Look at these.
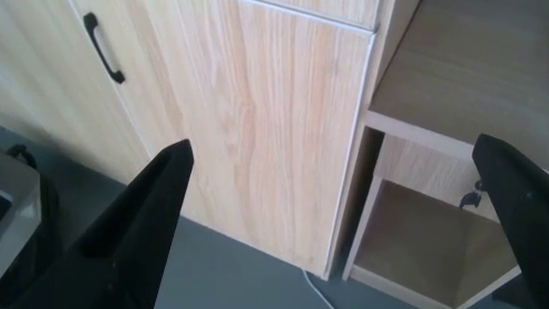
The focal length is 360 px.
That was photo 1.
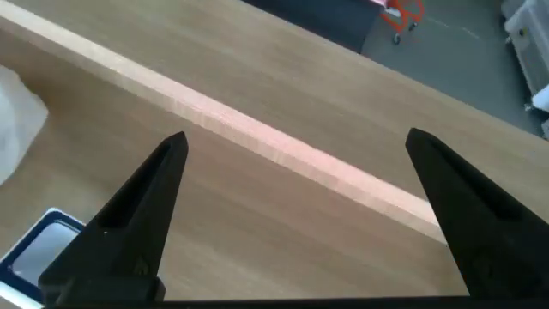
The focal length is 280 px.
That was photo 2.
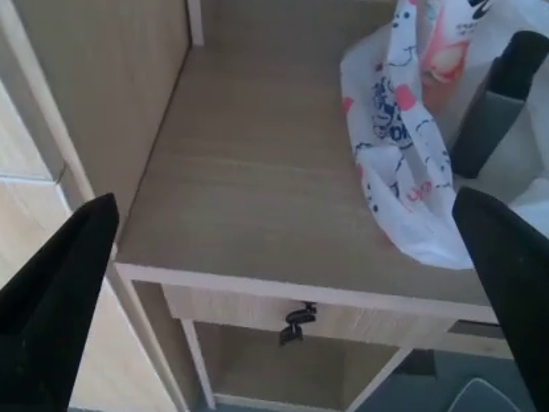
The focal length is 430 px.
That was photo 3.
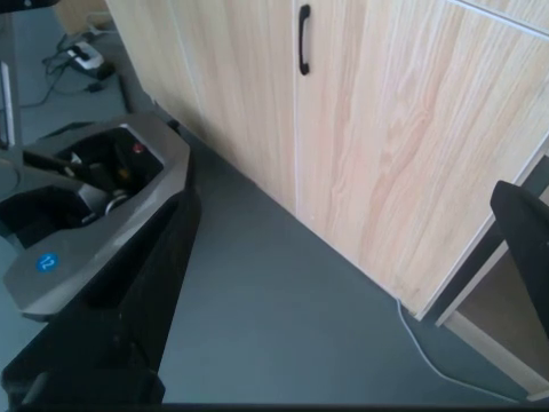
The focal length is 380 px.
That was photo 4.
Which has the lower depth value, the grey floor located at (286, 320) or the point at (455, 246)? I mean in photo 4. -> point at (455, 246)
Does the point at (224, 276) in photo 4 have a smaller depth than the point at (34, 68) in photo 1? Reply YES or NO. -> NO
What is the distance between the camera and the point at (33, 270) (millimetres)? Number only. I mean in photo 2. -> 332
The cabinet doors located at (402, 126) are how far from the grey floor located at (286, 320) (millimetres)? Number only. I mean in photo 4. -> 604
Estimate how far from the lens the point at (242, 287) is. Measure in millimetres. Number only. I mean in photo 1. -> 967
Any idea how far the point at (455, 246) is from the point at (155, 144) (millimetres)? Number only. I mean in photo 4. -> 791
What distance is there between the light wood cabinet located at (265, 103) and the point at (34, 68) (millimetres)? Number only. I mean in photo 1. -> 532
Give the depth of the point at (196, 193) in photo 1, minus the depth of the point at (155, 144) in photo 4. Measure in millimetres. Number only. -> -209
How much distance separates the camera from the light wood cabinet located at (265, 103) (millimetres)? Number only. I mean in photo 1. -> 505
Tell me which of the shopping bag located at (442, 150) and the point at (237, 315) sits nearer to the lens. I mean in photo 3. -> shopping bag located at (442, 150)
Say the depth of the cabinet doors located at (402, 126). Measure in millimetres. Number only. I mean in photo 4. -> 589
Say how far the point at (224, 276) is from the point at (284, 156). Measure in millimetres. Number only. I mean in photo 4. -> 385
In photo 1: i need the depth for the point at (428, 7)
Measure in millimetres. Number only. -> 560
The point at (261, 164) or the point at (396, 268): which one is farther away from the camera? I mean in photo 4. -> point at (261, 164)
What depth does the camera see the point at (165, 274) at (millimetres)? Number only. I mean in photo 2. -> 422
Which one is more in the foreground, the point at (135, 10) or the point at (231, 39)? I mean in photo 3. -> point at (135, 10)
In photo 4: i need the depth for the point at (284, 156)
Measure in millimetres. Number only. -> 918
